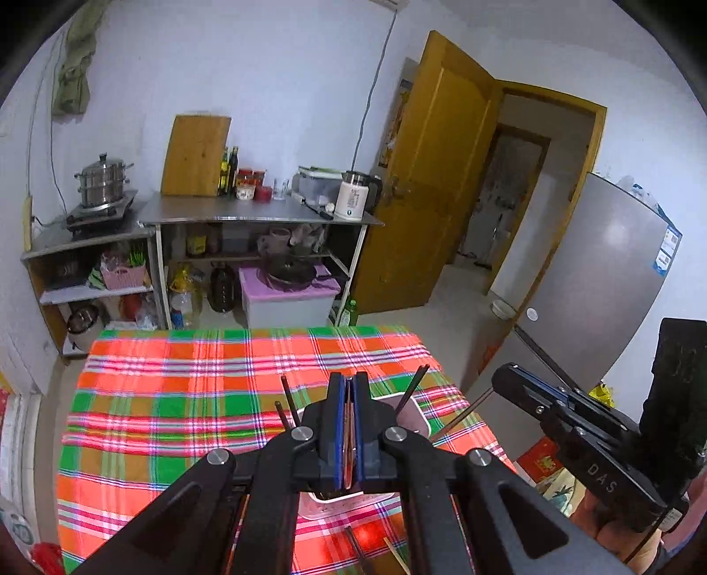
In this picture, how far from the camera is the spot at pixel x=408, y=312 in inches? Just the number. 85.0
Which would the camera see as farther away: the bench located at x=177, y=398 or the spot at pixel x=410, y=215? spot at pixel x=410, y=215
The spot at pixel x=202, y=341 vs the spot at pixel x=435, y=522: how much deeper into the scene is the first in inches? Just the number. 17.3
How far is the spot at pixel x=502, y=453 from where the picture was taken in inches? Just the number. 16.2
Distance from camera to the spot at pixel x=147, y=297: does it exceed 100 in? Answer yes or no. No.
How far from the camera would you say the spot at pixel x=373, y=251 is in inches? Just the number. 64.6
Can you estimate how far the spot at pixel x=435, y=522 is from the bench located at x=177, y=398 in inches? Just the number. 17.4
